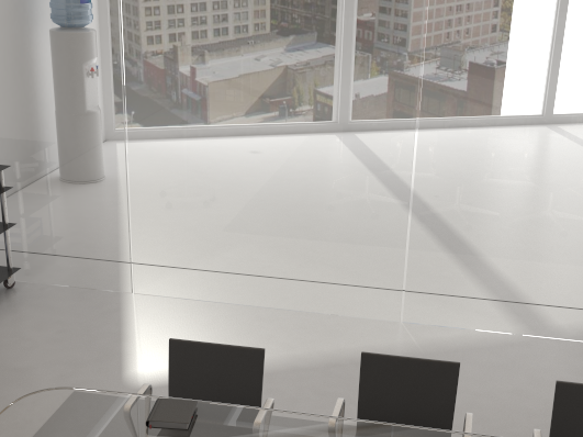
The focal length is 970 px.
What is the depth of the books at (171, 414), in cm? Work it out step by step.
Opposite edges: (150, 412), (196, 415)
Actual size: about 17.8 cm
Apparent size = sqrt((196 - 150)^2 + (415 - 412)^2) = 46 px
Depth = focal length * actual size / apparent size = 970 * 17.8 / 46 = 375.3 cm
